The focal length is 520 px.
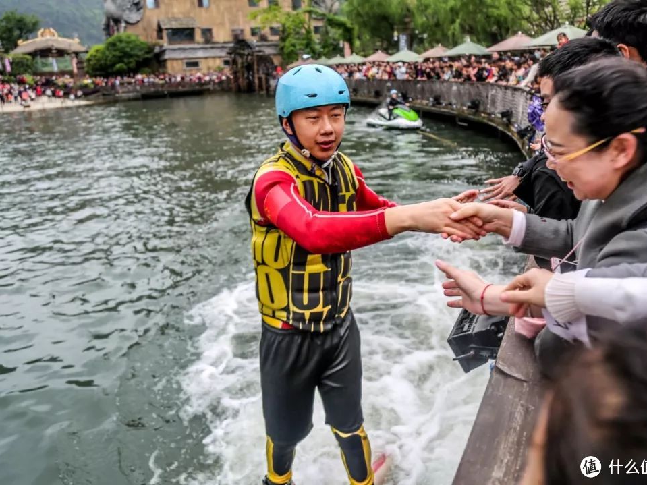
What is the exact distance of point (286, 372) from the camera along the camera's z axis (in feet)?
10.3

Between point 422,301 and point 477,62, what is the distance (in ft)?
85.2

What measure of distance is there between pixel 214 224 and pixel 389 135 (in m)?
12.8

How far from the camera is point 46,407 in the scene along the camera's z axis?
18.5ft

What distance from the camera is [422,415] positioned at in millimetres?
4929

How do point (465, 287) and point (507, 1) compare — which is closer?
point (465, 287)

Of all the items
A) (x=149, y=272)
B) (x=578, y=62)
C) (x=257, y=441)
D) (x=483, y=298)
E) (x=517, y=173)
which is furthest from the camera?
(x=149, y=272)

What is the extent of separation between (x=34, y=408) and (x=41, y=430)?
471 mm

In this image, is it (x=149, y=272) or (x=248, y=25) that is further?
(x=248, y=25)

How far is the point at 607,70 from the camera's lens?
5.38 ft

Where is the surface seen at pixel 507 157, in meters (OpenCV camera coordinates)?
(5.80, -2.68, 16.38)

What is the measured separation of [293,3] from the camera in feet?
251

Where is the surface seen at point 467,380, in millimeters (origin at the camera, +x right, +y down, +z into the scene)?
(1491, 1427, 5398)

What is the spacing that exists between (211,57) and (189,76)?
11.7 metres

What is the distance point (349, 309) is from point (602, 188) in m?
1.90

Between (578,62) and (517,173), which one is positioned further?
(517,173)

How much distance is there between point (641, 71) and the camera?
5.48 feet

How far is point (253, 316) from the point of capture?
7315 millimetres

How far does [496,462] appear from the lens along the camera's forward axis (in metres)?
2.20

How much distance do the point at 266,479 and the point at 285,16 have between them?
68.1 metres

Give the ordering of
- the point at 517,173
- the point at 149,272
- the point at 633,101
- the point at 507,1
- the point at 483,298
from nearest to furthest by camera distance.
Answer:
the point at 633,101
the point at 483,298
the point at 517,173
the point at 149,272
the point at 507,1

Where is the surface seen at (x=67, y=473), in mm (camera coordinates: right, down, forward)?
(-2251, 2033, 4621)

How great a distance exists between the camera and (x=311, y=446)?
4.65 m
